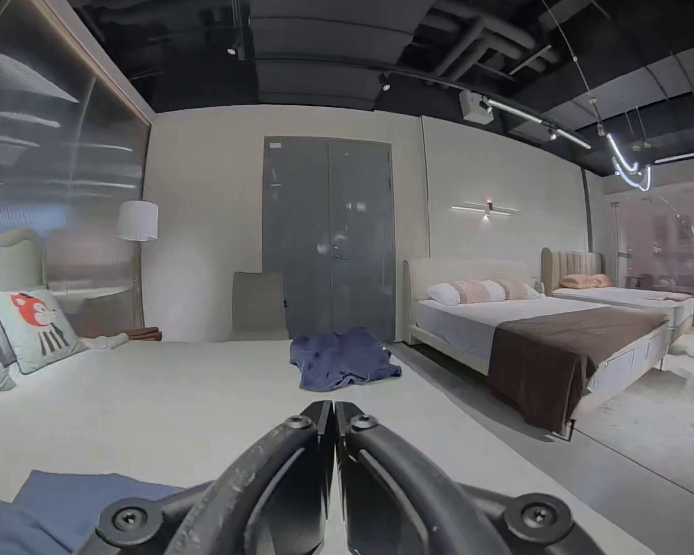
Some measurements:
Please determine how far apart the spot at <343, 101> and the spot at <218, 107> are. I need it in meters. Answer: 1.440 meters
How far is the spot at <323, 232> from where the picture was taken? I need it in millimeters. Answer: 2987 millimeters
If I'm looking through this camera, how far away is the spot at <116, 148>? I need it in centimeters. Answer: 189.4 centimeters
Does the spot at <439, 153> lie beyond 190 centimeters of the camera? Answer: Yes
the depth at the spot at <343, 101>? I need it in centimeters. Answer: 285.1 centimeters
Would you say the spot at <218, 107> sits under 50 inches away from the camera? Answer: No
